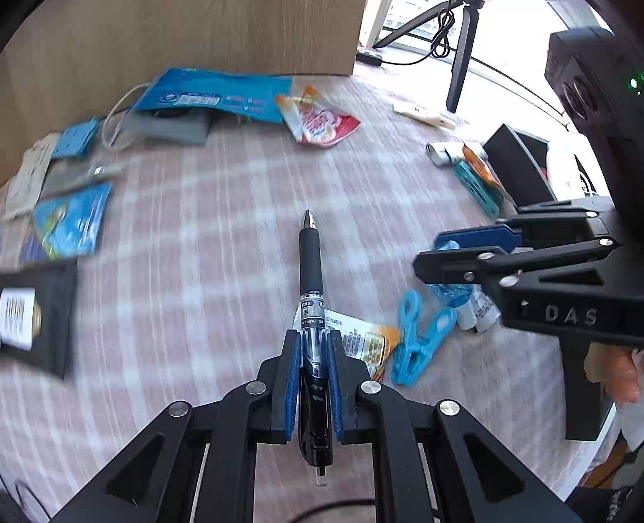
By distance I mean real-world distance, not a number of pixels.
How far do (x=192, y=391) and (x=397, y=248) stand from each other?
13.1 cm

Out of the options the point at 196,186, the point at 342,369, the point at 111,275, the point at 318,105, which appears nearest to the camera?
the point at 342,369

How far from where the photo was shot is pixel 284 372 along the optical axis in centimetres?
8.0

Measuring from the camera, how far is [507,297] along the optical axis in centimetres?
7.9

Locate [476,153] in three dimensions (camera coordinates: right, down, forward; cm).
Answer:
(12.8, -9.0, 17.0)

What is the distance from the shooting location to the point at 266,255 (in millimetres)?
126

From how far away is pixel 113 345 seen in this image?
0.094 m

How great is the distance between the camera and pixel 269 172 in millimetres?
144

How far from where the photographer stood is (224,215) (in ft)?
0.425

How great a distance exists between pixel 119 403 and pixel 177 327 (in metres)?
0.057

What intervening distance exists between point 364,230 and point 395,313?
48mm

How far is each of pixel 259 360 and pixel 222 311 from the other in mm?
29

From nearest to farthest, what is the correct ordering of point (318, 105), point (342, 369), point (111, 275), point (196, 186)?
point (342, 369)
point (111, 275)
point (196, 186)
point (318, 105)

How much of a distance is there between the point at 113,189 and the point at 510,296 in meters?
0.223

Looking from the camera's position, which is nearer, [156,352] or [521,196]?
[156,352]

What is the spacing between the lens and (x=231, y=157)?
14.4 centimetres

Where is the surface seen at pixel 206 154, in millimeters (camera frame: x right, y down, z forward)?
(-73, -70, 142)

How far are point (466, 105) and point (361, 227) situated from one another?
0.857 ft

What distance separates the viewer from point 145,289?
10.8cm

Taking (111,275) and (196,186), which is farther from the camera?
(196,186)

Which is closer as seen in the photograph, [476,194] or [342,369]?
[342,369]

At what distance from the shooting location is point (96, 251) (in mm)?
107

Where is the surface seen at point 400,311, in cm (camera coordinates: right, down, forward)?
(4.1, 2.6, 12.8)
